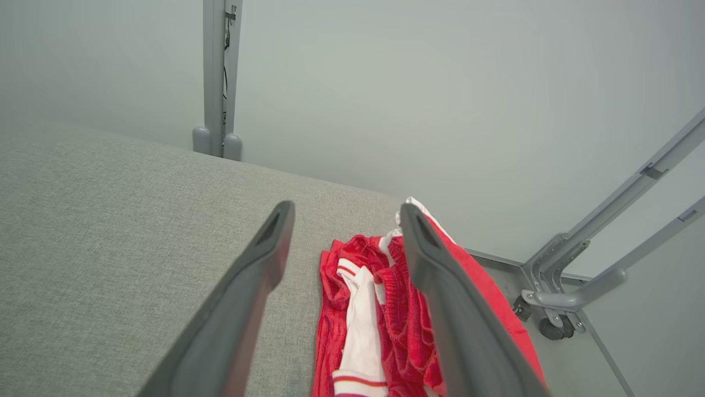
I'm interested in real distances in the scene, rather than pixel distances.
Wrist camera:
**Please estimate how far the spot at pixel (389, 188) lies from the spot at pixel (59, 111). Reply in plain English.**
It comes to 30.8 in.

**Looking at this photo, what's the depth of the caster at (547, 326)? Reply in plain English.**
Somewhere near 28.0 in.

